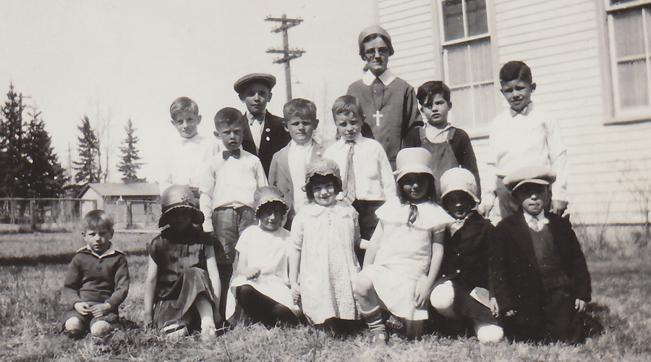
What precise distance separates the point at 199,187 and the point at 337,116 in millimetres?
1470

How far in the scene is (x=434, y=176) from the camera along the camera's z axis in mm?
4324

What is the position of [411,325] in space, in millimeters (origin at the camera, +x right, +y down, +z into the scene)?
(638, 1065, 3852)

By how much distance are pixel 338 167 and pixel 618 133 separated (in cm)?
561

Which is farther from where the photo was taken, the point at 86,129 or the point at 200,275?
the point at 86,129

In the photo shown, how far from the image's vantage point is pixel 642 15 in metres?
7.57

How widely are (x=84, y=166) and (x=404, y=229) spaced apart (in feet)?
265

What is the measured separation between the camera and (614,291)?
5195 mm

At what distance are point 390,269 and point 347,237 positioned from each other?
42 centimetres

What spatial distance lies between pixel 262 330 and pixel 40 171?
44796 mm

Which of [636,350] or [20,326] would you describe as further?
[20,326]

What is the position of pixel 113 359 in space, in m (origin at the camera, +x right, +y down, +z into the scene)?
(-1.47, 1.24, 3.62)

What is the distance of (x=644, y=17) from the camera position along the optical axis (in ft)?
24.8

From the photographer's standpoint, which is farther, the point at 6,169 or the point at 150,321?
the point at 6,169

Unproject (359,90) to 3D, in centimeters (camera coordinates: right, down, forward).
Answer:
(32, -87, 503)

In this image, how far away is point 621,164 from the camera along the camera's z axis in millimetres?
7750

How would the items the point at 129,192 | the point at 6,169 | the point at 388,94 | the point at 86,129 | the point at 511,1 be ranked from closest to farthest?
the point at 388,94 → the point at 511,1 → the point at 6,169 → the point at 129,192 → the point at 86,129

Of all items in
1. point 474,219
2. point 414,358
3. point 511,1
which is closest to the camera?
point 414,358

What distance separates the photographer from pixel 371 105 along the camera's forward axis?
16.3 ft

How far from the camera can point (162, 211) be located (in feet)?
14.2

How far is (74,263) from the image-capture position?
4109mm

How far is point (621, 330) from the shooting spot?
12.7 ft

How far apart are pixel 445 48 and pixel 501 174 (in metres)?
5.57
